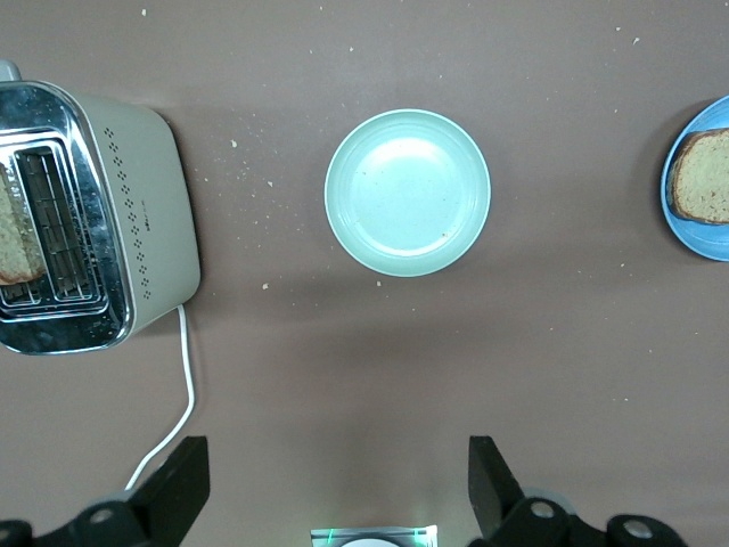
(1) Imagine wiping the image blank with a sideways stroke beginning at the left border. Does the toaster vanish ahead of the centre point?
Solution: Yes.
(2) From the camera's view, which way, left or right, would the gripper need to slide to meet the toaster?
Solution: Left.
